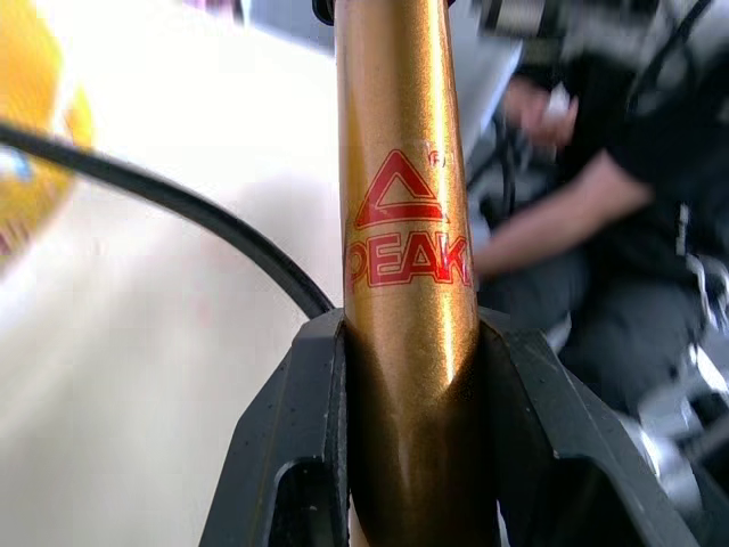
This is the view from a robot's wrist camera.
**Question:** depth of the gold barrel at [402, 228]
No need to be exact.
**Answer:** Around 8cm

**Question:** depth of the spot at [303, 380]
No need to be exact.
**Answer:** Around 7cm

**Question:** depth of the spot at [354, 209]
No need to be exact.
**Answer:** Around 8cm

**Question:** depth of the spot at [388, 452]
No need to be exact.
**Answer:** Around 7cm

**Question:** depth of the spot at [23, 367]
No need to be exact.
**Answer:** Around 16cm

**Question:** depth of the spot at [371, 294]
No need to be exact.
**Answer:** Around 8cm

